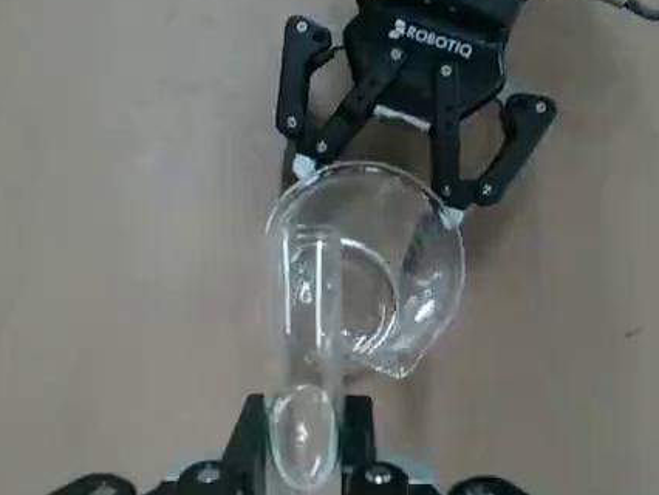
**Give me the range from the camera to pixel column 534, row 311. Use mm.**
328 mm

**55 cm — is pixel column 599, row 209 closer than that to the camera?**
yes

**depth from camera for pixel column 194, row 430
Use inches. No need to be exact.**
11 in

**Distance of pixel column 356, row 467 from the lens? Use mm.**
114 mm

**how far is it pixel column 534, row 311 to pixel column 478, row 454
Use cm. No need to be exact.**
8 cm

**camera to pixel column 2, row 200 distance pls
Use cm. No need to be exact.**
31 cm

